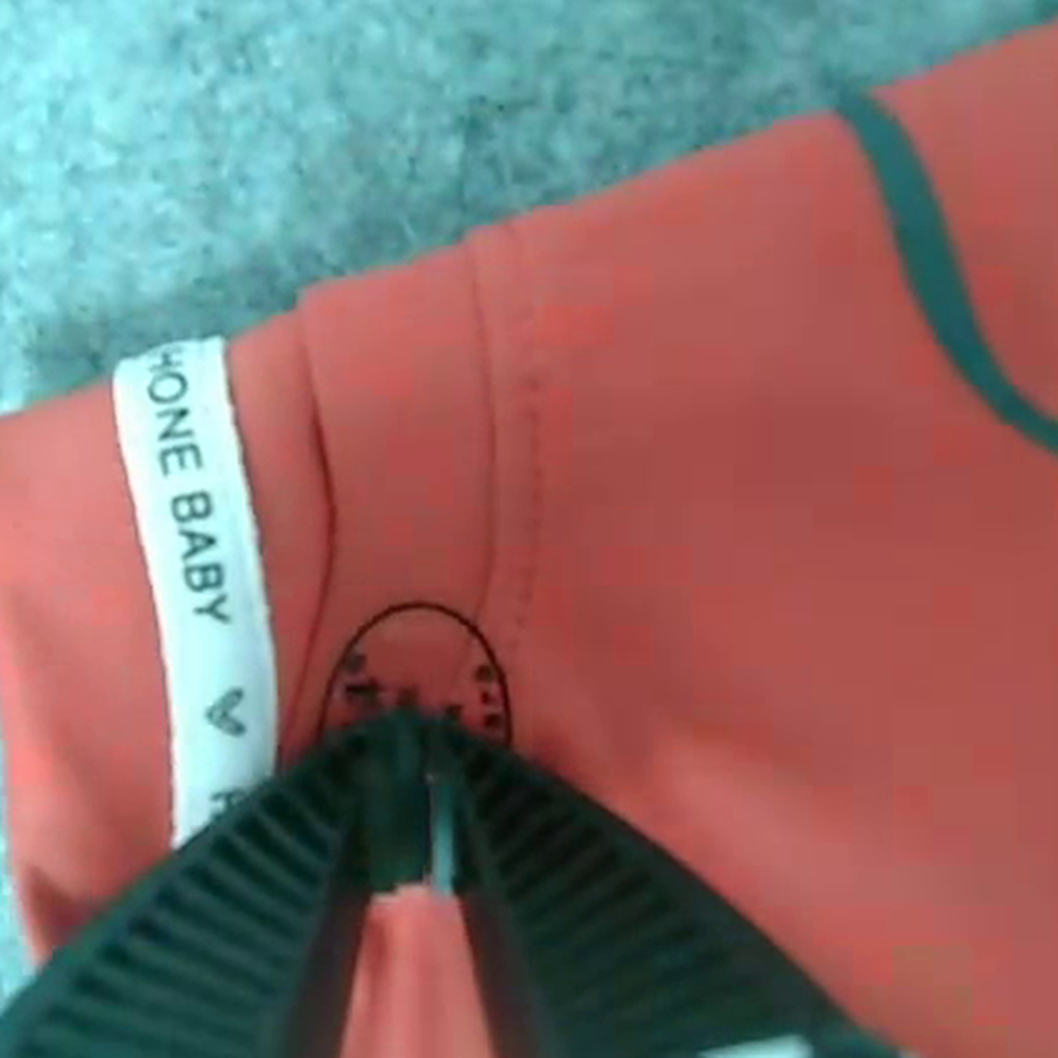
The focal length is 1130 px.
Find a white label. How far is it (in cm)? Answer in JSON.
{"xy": [173, 393], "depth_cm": 11.0}
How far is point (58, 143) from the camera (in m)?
0.117
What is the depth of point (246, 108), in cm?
11.5
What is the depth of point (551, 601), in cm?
11.6
